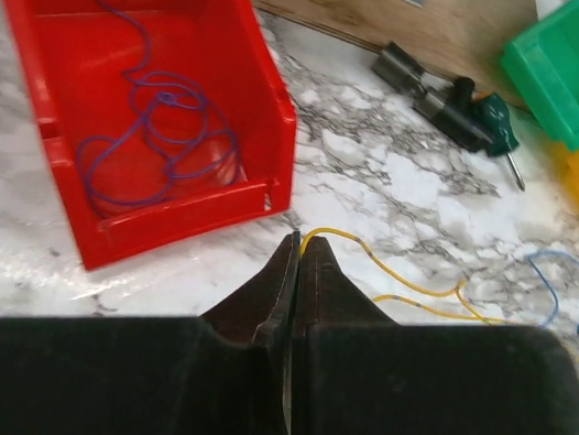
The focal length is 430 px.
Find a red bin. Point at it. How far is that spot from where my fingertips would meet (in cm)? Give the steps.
Where the fingertips would meet: pixel (307, 248), depth ≈ 14.9 cm
Red bin: pixel (135, 90), depth ≈ 27.8 cm
Forward = object depth − fingertip depth = 27.8 − 14.9 = 12.9 cm
Right of the fingertips ≈ -11.7 cm
Down from the fingertips ≈ -8.5 cm
Straight-line distance = √(forward² + right² + down²) = √(12.9² + (-11.7)² + (-8.5)²) = 19.4 cm
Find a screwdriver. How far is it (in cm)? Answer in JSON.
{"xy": [456, 106], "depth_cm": 38.1}
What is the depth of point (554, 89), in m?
0.393
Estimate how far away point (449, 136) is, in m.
0.394
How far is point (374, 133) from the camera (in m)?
0.360
